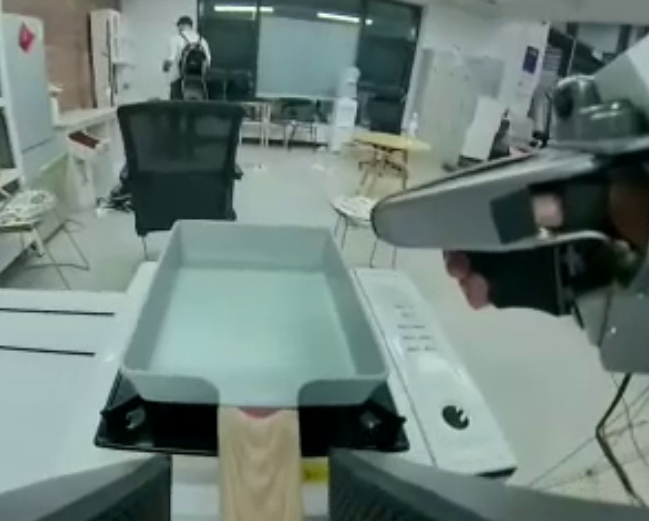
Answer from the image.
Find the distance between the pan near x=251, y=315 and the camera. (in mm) about 272 millimetres
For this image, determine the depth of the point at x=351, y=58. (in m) about 5.120 metres
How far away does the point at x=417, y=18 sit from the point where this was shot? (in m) about 5.008 metres
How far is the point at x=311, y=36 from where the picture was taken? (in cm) about 484.2 centimetres
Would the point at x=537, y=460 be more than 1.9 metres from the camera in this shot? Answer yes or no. no
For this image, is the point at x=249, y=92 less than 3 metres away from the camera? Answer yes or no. no
